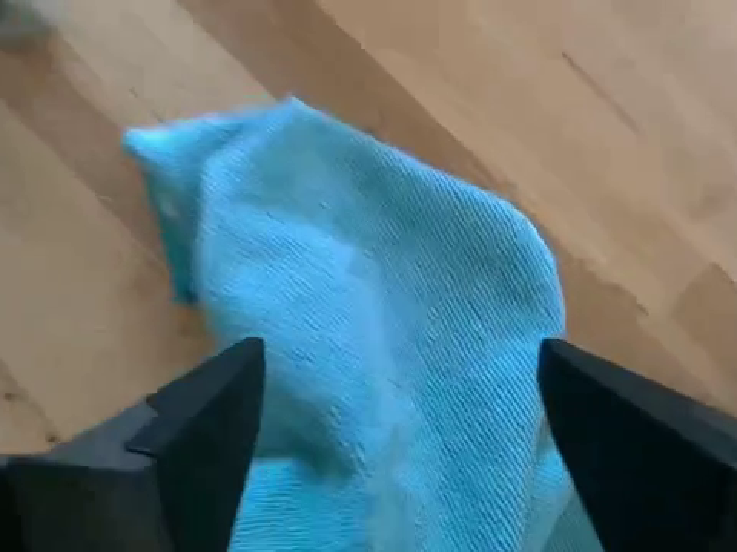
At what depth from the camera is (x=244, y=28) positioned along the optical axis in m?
0.225

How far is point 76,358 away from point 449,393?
6.53 inches

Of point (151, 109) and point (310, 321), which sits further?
point (151, 109)

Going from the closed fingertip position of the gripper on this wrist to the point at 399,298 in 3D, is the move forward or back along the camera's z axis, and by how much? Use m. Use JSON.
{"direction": "forward", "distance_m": 0.092}

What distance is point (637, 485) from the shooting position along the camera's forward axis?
0.074 meters

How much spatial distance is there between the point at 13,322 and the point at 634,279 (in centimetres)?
28.0

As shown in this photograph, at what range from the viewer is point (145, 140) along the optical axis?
0.205 m

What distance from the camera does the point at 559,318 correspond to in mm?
196

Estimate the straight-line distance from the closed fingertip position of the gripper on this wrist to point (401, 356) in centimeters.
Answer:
8.9

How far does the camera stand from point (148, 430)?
0.066 metres

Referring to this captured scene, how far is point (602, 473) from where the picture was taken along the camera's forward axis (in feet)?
0.270

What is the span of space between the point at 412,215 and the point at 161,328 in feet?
0.401

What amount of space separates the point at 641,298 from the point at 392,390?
0.394ft

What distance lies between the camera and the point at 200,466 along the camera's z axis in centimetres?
7.3

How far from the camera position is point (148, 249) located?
8.78 inches

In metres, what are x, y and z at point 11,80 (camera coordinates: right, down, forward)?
(-0.163, -0.089, 0.224)

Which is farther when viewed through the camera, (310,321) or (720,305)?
(720,305)

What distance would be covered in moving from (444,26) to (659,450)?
207 mm

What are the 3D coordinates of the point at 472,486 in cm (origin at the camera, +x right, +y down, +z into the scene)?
(3.9, 7.9, 18.6)

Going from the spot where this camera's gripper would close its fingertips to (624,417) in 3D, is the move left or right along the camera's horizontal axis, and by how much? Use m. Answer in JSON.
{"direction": "right", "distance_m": 0.030}

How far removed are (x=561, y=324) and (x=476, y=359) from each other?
0.122ft

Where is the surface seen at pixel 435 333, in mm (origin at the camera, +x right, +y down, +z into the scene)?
(27, 23, 199)

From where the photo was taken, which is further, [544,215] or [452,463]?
[544,215]

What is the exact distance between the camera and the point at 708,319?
0.219 metres

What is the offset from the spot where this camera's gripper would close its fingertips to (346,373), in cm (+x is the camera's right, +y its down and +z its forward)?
(-1.8, 1.7, 7.6)
